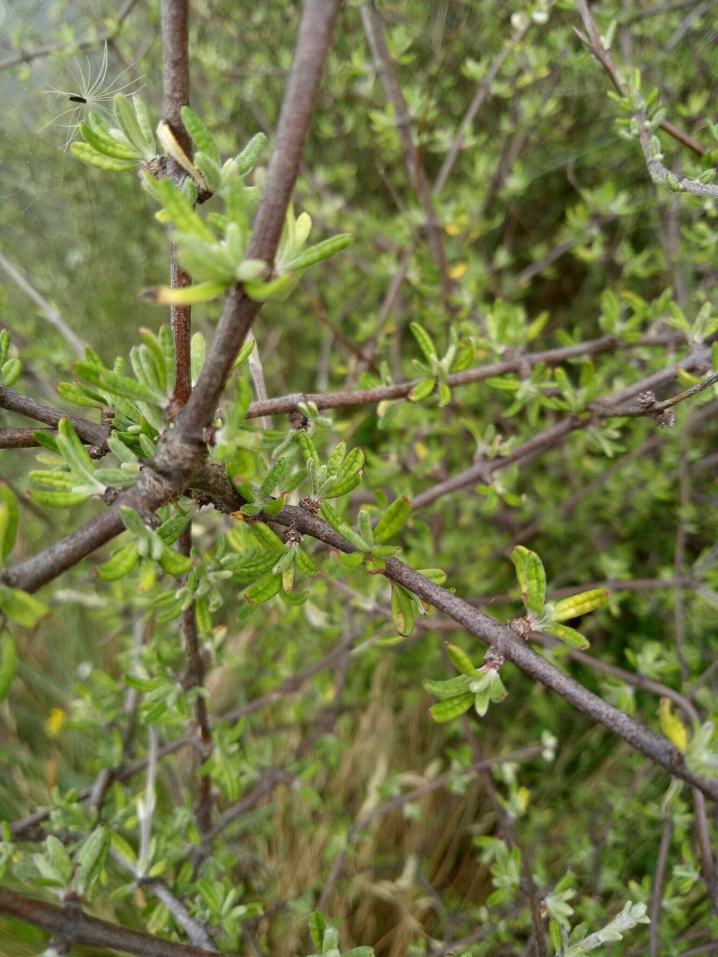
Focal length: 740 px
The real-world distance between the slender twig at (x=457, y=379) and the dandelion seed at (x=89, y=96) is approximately 2.5 inches.
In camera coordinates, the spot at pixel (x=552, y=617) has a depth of 3.3 inches.
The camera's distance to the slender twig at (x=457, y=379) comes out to 4.6 inches.
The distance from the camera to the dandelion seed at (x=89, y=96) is 3.8 inches.
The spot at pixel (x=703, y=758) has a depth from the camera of 3.0 inches.
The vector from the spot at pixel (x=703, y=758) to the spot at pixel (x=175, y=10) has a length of 3.7 inches.
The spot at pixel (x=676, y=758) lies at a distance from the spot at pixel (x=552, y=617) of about 0.7 inches.
